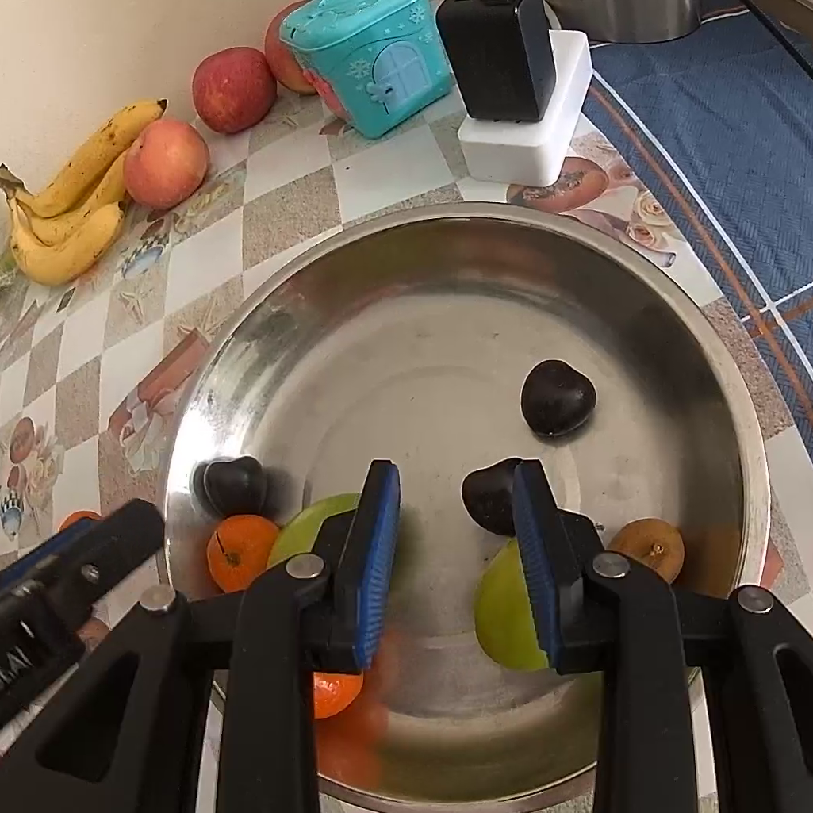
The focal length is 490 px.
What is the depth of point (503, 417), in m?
0.189
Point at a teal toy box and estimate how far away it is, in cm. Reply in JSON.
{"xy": [367, 46], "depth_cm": 22.9}
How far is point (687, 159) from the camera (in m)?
0.217
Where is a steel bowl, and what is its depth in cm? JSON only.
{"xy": [398, 339], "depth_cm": 21.6}
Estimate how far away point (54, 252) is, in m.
0.323
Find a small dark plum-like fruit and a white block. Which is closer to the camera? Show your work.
Small dark plum-like fruit: at (557, 397), depth: about 16.8 cm
White block: at (504, 150), depth: about 22.1 cm
Compare the depths: 16.8 < 22.1
Closer: small dark plum-like fruit
